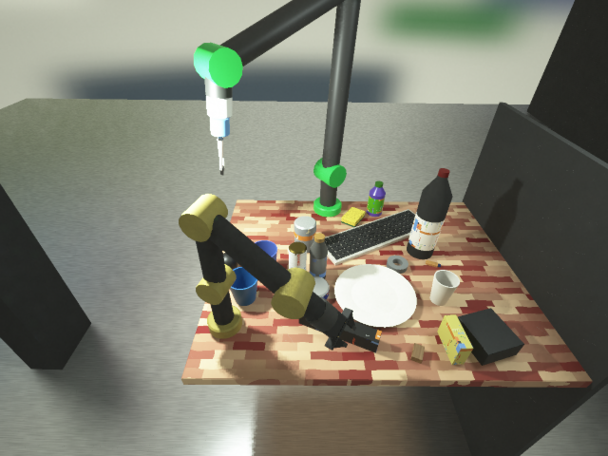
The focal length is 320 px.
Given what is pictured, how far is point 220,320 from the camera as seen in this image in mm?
804

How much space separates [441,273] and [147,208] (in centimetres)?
242.0

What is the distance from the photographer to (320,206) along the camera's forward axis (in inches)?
49.46

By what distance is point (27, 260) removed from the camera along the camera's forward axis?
4.346 feet

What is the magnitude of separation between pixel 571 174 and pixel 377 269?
0.562 m

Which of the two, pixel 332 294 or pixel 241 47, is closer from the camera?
pixel 241 47

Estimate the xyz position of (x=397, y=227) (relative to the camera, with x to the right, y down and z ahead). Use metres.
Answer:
(0.349, -0.002, 1.184)

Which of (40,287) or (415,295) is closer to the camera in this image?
(415,295)

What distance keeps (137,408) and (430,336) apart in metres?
1.308

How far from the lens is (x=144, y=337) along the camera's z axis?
65.94 inches

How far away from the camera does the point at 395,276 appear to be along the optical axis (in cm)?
98.9

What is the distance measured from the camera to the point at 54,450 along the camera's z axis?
1269 millimetres

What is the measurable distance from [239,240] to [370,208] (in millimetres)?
759

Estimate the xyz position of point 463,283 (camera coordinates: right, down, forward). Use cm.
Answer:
(49.6, 17.3, 98.8)

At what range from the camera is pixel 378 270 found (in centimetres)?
101.2

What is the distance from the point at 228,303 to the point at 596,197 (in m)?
0.911

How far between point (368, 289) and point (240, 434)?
892 mm

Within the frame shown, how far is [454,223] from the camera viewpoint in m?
1.236

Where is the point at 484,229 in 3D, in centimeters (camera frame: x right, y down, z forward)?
(68.2, 0.5, 119.5)

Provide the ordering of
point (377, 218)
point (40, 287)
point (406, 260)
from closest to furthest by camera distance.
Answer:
point (406, 260) < point (377, 218) < point (40, 287)

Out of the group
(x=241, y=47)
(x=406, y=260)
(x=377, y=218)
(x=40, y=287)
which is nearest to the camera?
(x=241, y=47)

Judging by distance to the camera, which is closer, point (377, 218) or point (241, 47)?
point (241, 47)

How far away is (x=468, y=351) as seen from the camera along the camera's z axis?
743mm
